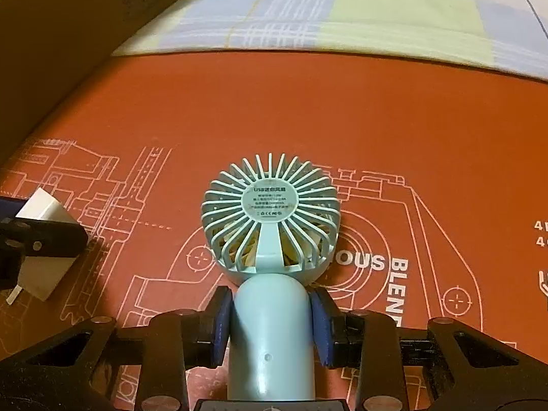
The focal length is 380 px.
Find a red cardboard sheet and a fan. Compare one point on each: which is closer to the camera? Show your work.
Red cardboard sheet: at (518, 203), depth ≈ 19.1 cm
Fan: at (273, 219), depth ≈ 14.6 cm
Depths: 14.6 < 19.1
Closer: fan
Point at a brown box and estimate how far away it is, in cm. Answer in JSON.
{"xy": [14, 43], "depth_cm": 23.6}
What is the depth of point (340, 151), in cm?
22.9
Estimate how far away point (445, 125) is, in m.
0.232
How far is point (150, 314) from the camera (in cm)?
18.4
